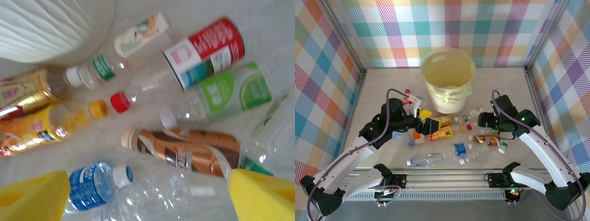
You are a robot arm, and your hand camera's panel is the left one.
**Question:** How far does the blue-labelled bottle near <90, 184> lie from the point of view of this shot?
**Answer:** Approximately 0.254 metres.

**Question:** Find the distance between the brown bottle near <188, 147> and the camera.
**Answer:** Approximately 0.230 metres.

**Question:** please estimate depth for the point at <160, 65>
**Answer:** Approximately 0.248 metres.

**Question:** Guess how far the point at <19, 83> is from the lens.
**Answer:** Approximately 0.279 metres.

